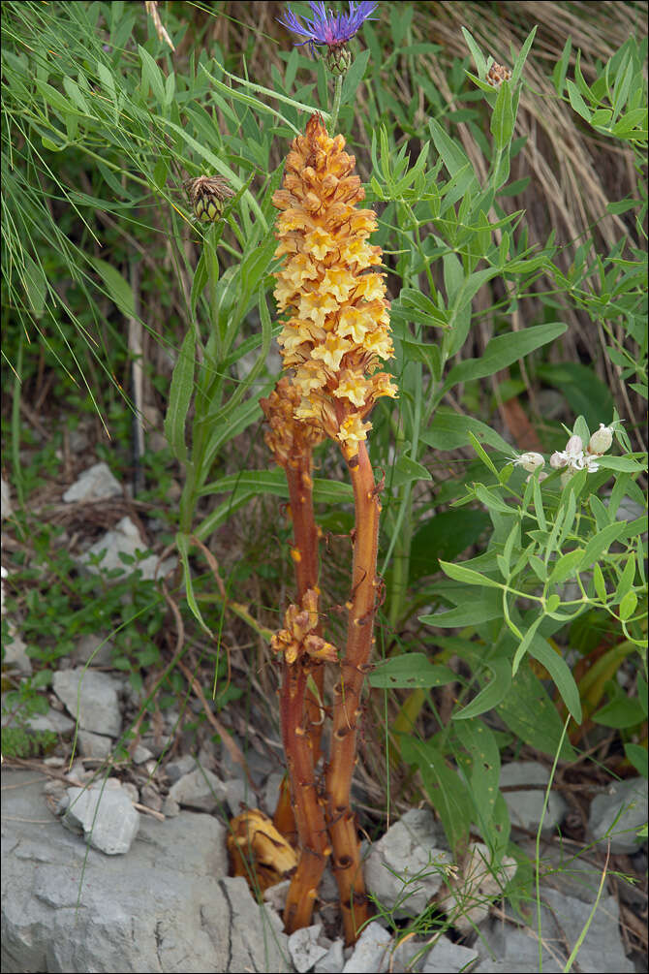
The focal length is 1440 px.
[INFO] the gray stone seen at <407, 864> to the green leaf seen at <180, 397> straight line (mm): 315
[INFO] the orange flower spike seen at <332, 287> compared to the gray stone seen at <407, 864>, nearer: orange flower spike
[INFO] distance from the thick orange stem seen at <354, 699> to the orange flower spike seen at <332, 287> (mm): 236
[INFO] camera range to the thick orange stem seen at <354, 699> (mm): 795
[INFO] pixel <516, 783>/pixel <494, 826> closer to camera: pixel <494, 826>
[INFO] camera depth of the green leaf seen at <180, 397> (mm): 874
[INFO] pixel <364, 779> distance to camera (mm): 940
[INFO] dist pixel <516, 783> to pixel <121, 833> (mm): 278
